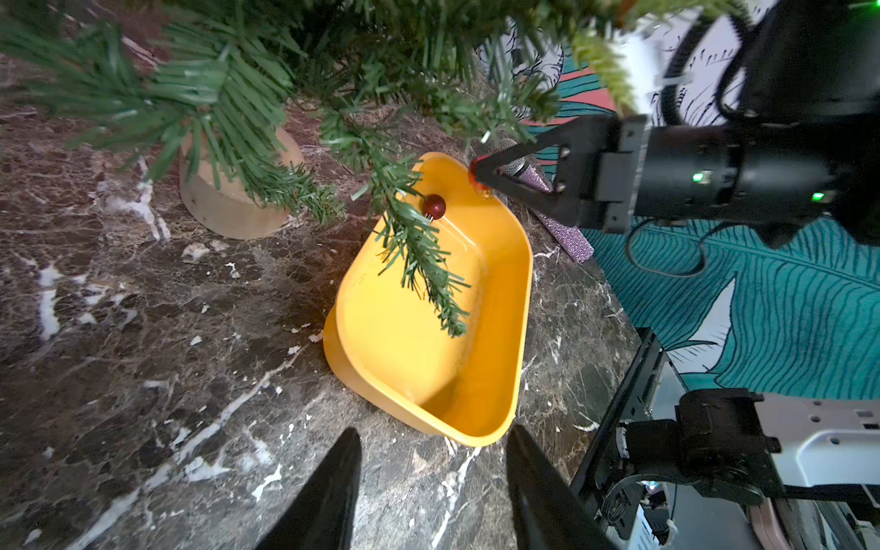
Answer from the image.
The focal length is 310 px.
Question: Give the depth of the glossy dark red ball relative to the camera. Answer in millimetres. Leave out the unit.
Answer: 350

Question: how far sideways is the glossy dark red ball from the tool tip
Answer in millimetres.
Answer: right by 4

